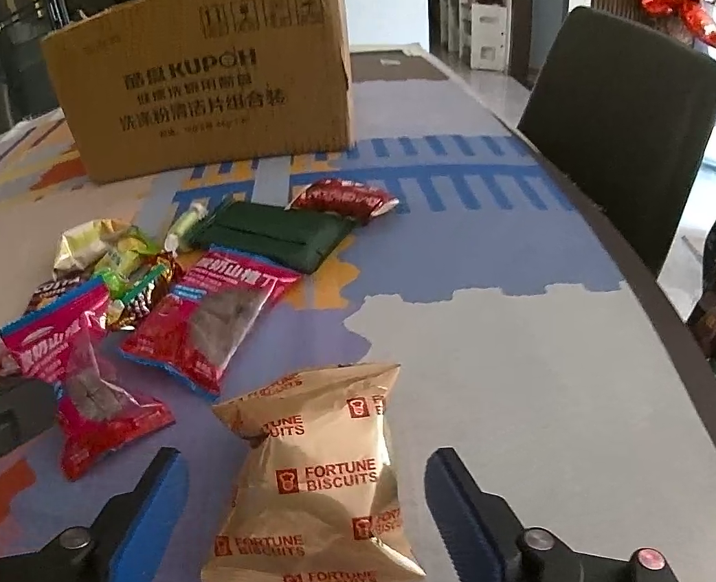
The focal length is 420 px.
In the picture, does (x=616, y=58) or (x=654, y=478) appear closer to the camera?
(x=654, y=478)

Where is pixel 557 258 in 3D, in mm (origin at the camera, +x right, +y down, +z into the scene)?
(116, -21, 226)

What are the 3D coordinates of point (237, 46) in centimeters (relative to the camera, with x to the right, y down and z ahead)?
(-7.7, -17.2, 25.0)

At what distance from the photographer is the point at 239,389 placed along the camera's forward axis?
0.169 m

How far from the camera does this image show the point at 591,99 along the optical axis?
0.595m

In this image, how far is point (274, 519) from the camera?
101mm

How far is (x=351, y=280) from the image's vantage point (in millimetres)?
215

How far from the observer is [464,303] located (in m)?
0.202

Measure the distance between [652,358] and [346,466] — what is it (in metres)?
0.167

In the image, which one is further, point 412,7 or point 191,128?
point 412,7

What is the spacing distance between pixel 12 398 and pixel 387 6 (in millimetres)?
1508

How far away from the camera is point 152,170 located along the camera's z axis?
1.040 ft

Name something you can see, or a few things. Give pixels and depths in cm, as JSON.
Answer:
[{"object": "cardboard box", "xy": [203, 85], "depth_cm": 26.9}, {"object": "patterned tablecloth", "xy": [473, 292], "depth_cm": 20.8}, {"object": "red wrapper", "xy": [344, 199], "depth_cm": 24.0}, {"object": "dark green pack", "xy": [272, 232], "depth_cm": 23.0}]

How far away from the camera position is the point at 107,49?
0.234 m

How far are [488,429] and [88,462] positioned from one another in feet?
0.533

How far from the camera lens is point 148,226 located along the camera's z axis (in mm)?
265

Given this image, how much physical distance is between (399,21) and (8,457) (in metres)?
1.529

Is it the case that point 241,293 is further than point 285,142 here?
No
